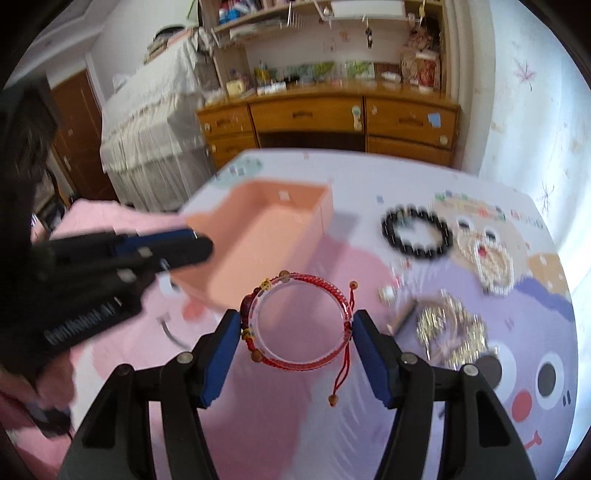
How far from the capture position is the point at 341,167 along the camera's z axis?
37.7 cm

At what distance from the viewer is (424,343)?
16.7 centimetres

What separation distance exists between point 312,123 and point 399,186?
0.638 m

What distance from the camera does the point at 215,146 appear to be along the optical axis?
1.074 meters

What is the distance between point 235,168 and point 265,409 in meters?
0.443

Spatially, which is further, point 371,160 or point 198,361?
point 371,160

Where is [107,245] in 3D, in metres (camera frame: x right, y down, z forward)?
(-0.121, -0.006, 0.107)

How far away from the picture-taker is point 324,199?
247 millimetres

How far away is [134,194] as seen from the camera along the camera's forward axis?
155.0 cm

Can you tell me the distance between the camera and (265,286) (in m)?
0.136

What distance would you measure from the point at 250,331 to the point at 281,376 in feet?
0.271

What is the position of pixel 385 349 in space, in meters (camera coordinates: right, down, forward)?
(0.036, 0.039, 0.081)

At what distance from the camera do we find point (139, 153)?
3.811 ft

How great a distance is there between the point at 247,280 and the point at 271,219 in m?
0.101

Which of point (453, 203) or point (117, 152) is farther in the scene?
point (117, 152)

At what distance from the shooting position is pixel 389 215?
26.3 centimetres

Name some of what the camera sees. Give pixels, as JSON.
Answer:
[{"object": "red bracelet", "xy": [299, 324]}]

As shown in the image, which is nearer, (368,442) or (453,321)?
(368,442)
